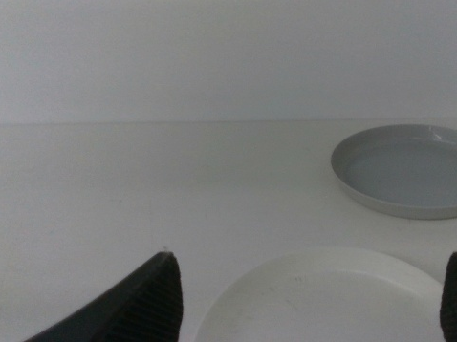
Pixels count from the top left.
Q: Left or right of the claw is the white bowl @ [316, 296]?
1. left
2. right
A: 2
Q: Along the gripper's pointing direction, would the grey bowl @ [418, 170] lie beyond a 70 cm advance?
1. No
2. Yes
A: 1
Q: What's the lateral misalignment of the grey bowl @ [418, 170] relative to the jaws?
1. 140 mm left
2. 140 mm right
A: 2
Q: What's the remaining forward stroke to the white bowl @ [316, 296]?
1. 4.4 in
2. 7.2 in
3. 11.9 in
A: 2
